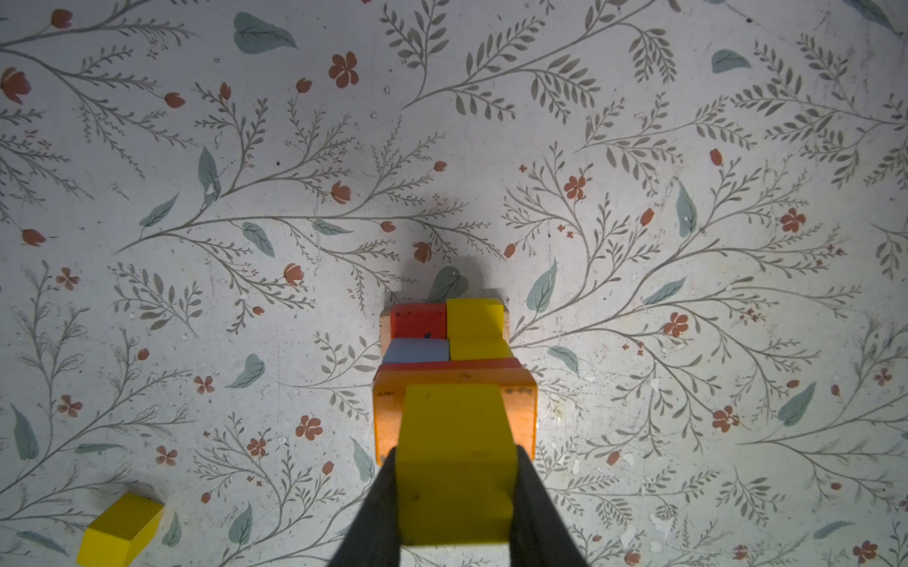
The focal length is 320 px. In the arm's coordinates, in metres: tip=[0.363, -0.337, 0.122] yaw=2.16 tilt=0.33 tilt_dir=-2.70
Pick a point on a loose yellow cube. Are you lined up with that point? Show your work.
Loose yellow cube: at (120, 532)
Going straight down, the gripper lands at: (452, 468)
Offset right in the picture ≈ -0.193 m
Offset up in the picture ≈ -0.098 m
Picture right, in the arm's axes = (cos(yaw), sin(yaw)) = (cos(2.16), sin(2.16)) = (-0.556, 0.831)
Picture up, in the arm's axes = (-sin(yaw), cos(yaw)) = (-0.831, -0.556)
Move = offset right × picture right + offset up × picture up = -0.193 × (-0.556, 0.831) + (-0.098) × (-0.831, -0.556) = (0.189, -0.106) m
Target = tip + move = (0.363, -0.337) + (0.189, -0.106) = (0.552, -0.443) m
Distance to move = √(0.189² + (-0.106)²) = 0.217 m
Lined up (within 0.02 m)? 0.217 ≥ 0.02, so no
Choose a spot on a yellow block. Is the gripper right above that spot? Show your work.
Yellow block: at (454, 470)
Going straight down, the gripper lands at: (452, 468)
Offset right in the picture ≈ 0.000 m
Offset up in the picture ≈ 0.009 m
Picture right, in the arm's axes = (cos(yaw), sin(yaw)) = (cos(2.16), sin(2.16)) = (-0.556, 0.831)
Picture up, in the arm's axes = (-sin(yaw), cos(yaw)) = (-0.831, -0.556)
Move = offset right × picture right + offset up × picture up = 0.000 × (-0.556, 0.831) + 0.009 × (-0.831, -0.556) = (-0.007, -0.005) m
Target = tip + move = (0.363, -0.337) + (-0.007, -0.005) = (0.356, -0.342) m
Distance to move = √((-0.007)² + (-0.005)²) = 0.009 m
Lined up (within 0.02 m)? 0.009 < 0.02, so yes
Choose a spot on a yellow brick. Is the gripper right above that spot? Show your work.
Yellow brick: at (477, 329)
Going straight down, the gripper lands at: (452, 468)
Offset right in the picture ≈ 0.017 m
Offset up in the picture ≈ 0.019 m
Picture right, in the arm's axes = (cos(yaw), sin(yaw)) = (cos(2.16), sin(2.16)) = (-0.556, 0.831)
Picture up, in the arm's axes = (-sin(yaw), cos(yaw)) = (-0.831, -0.556)
Move = offset right × picture right + offset up × picture up = 0.017 × (-0.556, 0.831) + 0.019 × (-0.831, -0.556) = (-0.025, 0.004) m
Target = tip + move = (0.363, -0.337) + (-0.025, 0.004) = (0.338, -0.333) m
Distance to move = √((-0.025)² + 0.004²) = 0.025 m
Lined up (within 0.02 m)? 0.025 ≥ 0.02, so no
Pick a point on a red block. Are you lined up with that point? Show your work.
Red block: at (419, 320)
Going straight down, the gripper lands at: (452, 468)
Offset right in the picture ≈ -0.013 m
Offset up in the picture ≈ 0.022 m
Picture right, in the arm's axes = (cos(yaw), sin(yaw)) = (cos(2.16), sin(2.16)) = (-0.556, 0.831)
Picture up, in the arm's axes = (-sin(yaw), cos(yaw)) = (-0.831, -0.556)
Move = offset right × picture right + offset up × picture up = -0.013 × (-0.556, 0.831) + 0.022 × (-0.831, -0.556) = (-0.011, -0.023) m
Target = tip + move = (0.363, -0.337) + (-0.011, -0.023) = (0.352, -0.360) m
Distance to move = √((-0.011)² + (-0.023)²) = 0.025 m
Lined up (within 0.02 m)? 0.025 ≥ 0.02, so no
